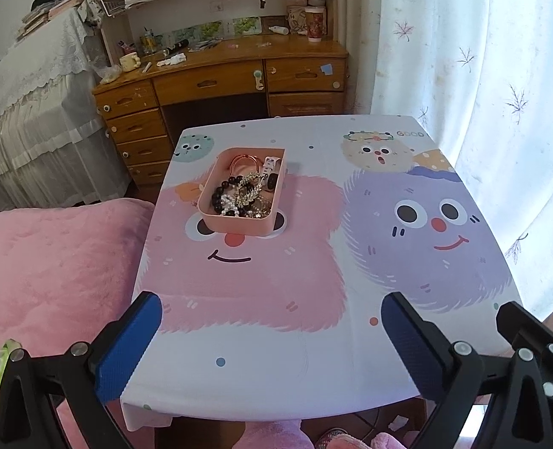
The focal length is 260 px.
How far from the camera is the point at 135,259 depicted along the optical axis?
0.64 meters

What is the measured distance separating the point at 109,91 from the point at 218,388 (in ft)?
4.13

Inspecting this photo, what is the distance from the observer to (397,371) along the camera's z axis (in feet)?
0.92

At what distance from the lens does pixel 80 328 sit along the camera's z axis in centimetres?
45.0

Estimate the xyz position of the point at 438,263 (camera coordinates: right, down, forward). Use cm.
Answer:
(26.8, 6.7, 37.1)

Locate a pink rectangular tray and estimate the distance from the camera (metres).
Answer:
(237, 224), 0.415 metres

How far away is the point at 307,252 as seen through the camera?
1.332 feet

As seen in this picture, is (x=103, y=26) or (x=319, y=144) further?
(x=103, y=26)

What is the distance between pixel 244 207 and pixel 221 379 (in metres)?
0.28

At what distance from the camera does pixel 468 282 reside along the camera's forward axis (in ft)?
1.12

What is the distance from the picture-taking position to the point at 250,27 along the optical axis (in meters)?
1.17

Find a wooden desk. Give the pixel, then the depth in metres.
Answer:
[220, 83], 0.962 metres

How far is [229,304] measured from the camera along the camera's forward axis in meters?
0.36

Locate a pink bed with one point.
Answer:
[24, 274]

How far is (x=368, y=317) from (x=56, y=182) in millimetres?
1739

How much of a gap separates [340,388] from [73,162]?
154.6cm

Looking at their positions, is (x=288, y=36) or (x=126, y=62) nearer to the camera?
(x=126, y=62)

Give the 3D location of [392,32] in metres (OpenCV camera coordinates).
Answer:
(0.322, -0.523, 0.522)

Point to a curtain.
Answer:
(513,74)

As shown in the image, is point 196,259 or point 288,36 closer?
point 196,259

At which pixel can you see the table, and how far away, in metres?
[305,376], 0.293 metres

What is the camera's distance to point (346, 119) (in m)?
0.64
